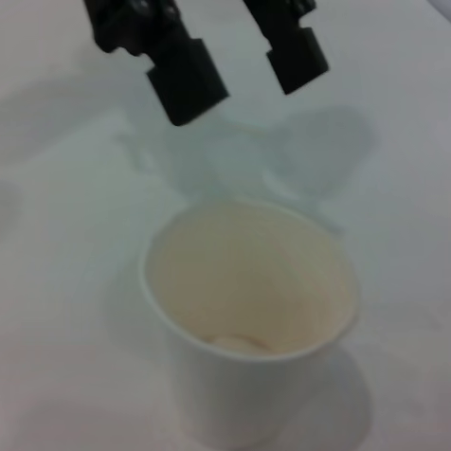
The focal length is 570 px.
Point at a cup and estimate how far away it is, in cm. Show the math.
Location: (249, 286)
Endpoints: (224, 201), (288, 418)
Apparent size = sqrt((288 - 224)**2 + (418 - 201)**2) = 226 px
True size ~ 9.8 cm
Depth = focal length * true size / apparent size = 570 * 9.8 / 226 = 24.7 cm
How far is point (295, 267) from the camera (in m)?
0.23
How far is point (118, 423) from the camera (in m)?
0.24
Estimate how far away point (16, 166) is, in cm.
35.8
